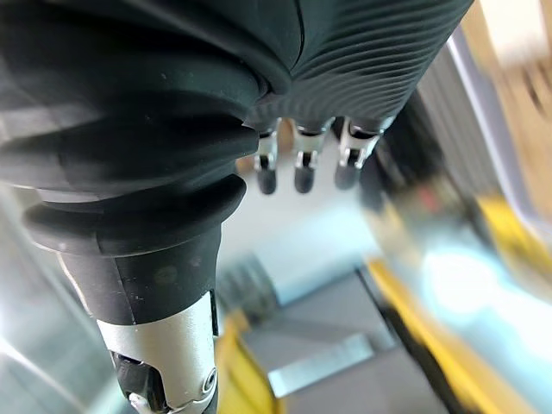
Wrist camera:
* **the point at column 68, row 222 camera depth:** 2.3 in
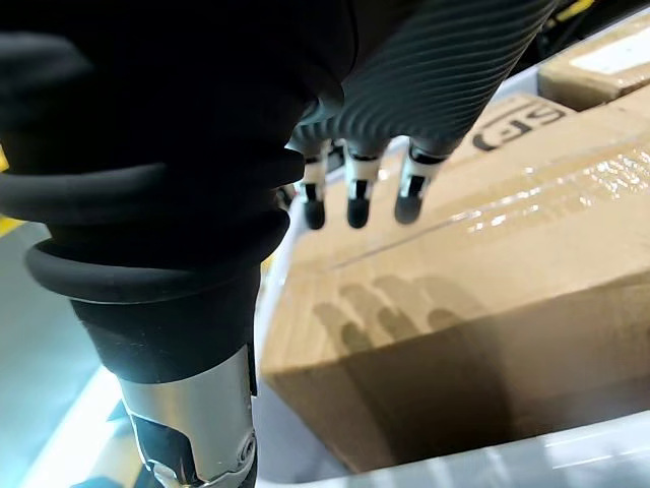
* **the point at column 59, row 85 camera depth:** 1.6 in
